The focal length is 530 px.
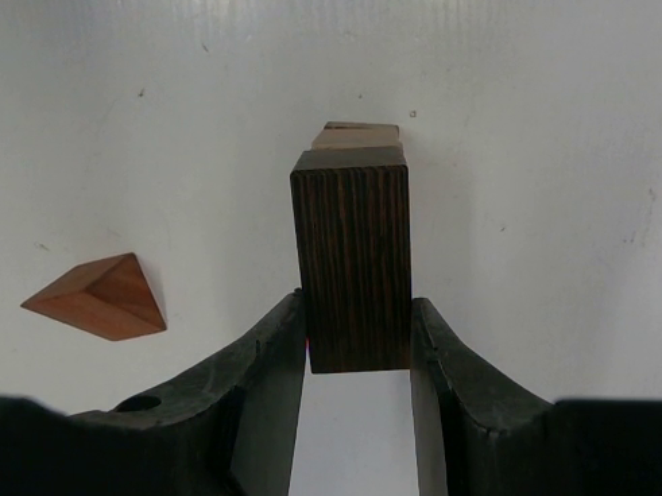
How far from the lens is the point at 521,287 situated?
0.785 feet

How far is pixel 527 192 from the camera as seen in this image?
22.3cm

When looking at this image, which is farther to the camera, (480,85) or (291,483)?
(291,483)

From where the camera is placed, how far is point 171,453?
5.7 centimetres

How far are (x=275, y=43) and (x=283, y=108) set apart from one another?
2.5cm

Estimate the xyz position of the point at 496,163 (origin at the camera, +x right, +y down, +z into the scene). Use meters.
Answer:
(0.070, -0.036, 0.220)

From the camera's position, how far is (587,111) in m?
0.208

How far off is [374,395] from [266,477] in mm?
175

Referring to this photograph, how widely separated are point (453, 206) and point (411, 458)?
0.463 ft

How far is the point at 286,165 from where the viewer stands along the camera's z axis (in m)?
0.229

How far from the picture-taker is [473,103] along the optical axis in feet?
0.694

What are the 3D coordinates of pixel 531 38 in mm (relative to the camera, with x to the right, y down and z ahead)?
(79, -82, 200)

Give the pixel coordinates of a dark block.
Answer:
(355, 245)

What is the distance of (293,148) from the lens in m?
0.226

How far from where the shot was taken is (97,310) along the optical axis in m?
0.230

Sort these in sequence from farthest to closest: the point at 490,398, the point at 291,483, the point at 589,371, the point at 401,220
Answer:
the point at 291,483 > the point at 589,371 > the point at 401,220 > the point at 490,398

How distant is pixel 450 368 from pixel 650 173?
17.8cm

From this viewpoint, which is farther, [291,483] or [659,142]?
[291,483]
